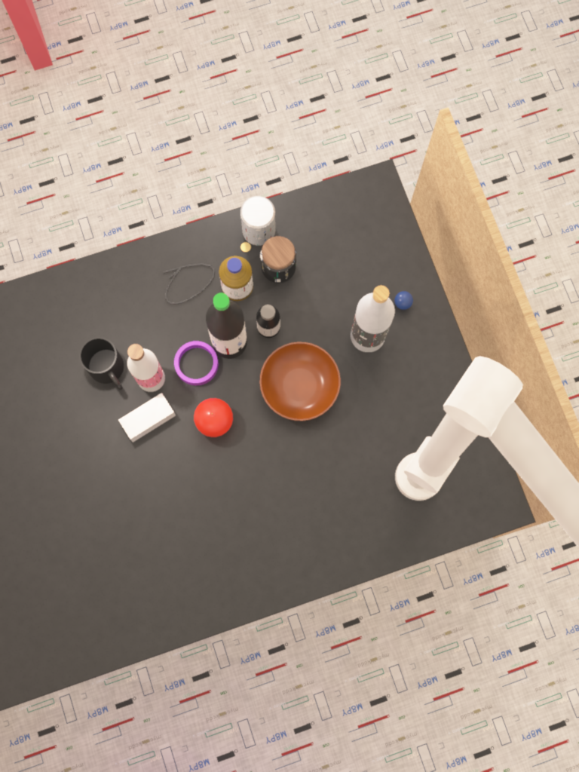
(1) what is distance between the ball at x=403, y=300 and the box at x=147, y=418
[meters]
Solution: 0.60 m
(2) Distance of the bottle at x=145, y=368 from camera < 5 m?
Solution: Yes
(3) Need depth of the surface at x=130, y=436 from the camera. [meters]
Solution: 2.07 m
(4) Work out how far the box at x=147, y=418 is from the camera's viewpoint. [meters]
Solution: 2.08 m
